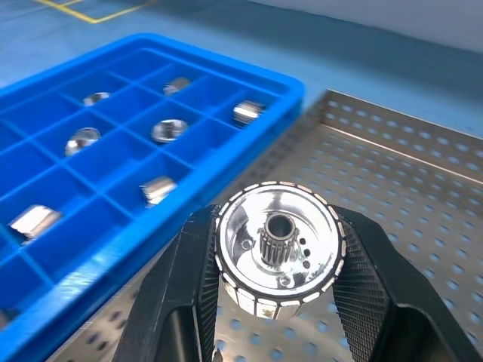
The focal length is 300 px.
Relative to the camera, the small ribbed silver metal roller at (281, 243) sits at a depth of 7.5 cm.
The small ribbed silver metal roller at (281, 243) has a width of 3.5 cm.
